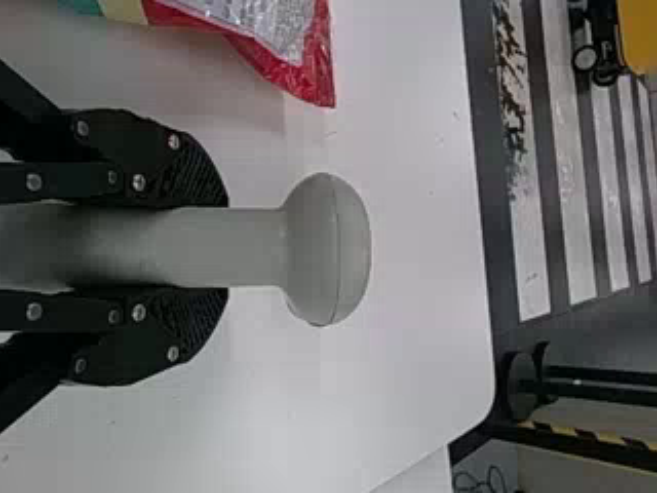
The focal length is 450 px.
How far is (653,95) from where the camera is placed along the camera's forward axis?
16.757ft

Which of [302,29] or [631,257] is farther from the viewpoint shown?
[631,257]

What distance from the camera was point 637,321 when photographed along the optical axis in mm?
3715

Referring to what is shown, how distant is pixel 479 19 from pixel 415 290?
2213mm

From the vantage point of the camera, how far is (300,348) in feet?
0.983

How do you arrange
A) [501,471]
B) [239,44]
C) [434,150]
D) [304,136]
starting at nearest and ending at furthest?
1. [239,44]
2. [304,136]
3. [434,150]
4. [501,471]

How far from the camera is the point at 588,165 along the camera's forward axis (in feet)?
10.266

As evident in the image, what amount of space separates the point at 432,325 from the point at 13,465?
0.305 meters

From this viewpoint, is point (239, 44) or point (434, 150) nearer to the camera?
point (239, 44)

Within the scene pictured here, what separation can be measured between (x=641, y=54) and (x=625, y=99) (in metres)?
1.490

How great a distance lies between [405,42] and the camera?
1.348 ft

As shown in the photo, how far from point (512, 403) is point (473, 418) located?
176.6 centimetres

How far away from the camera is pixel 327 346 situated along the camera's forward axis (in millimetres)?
316

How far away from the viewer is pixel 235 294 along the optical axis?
270mm

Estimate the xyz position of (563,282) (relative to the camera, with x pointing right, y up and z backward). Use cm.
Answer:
(143.5, -22.0, -259.8)

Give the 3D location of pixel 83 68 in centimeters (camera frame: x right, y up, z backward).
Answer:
(-11.7, 8.6, -22.4)

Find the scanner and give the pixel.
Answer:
[323,249]

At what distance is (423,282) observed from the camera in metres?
0.397
